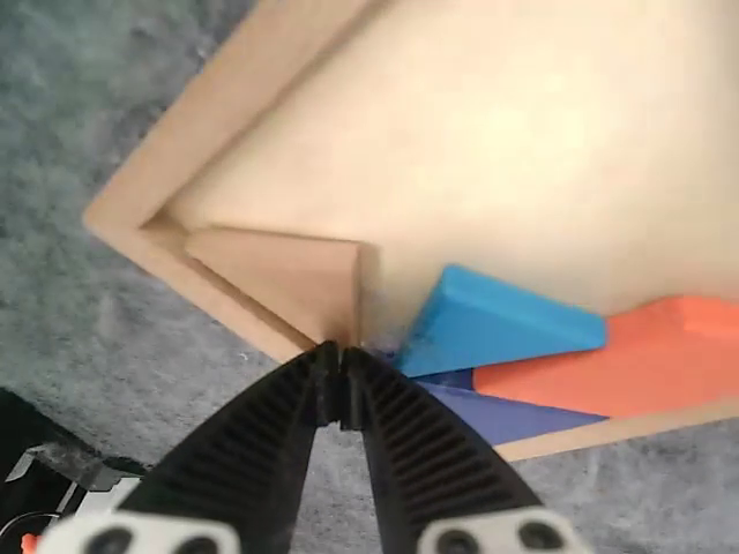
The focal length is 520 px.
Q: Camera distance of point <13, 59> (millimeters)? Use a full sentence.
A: From where the picture was taken, point <13, 59> is about 88 millimeters away.
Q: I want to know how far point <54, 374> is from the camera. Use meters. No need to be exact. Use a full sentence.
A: The camera is separated from point <54, 374> by 0.16 meters.
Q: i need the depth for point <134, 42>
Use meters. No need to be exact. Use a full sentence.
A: Relative to the camera, point <134, 42> sits at a depth of 0.08 meters.
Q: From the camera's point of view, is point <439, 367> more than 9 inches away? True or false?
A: false
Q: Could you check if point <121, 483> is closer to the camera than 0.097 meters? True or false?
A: false
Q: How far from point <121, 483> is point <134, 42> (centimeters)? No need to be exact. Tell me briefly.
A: Straight-line distance, point <134, 42> to point <121, 483>: 20 centimeters.
